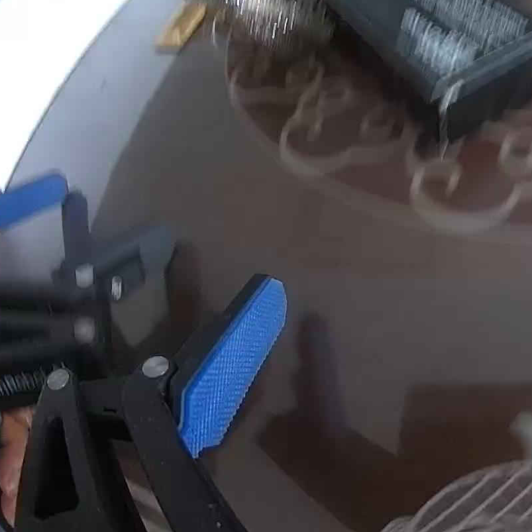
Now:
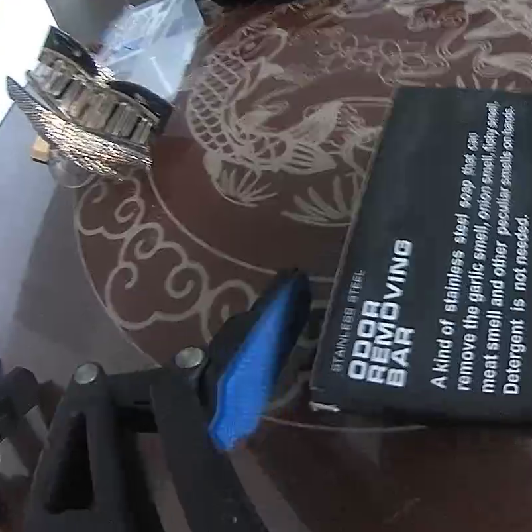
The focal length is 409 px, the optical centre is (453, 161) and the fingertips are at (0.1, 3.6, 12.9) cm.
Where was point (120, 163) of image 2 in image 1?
[299, 32]
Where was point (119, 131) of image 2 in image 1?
[302, 3]
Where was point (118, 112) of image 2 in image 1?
out of view
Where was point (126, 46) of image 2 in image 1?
out of view
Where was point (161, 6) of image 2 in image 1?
out of view
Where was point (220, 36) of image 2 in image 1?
out of view
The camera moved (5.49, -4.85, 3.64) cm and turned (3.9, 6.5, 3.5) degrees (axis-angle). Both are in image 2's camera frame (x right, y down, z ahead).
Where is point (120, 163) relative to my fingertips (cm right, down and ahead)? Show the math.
Same point in image 1: (299, 32)
Lens distortion: too large to triangulate
Depth ≈ 14.6 cm
Right of the camera ≈ -15.7 cm
Down from the camera ≈ 0.1 cm
From the fingertips = (right, down, depth) - fingertips = (-15.7, 0.1, 14.6) - (0.1, 3.6, 12.9) = (-15.8, -3.5, 1.7) cm
Is that point where the fingertips would close? no
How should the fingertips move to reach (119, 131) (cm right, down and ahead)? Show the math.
Same point in image 1: (302, 3)
Lens distortion: too large to triangulate
Depth ≈ 14.4 cm
Right of the camera ≈ -15.7 cm
Down from the camera ≈ -1.4 cm
From the fingertips = (right, down, depth) - fingertips = (-15.7, -1.4, 14.4) - (0.1, 3.6, 12.9) = (-15.8, -5.0, 1.5) cm
Is that point where the fingertips would close? no
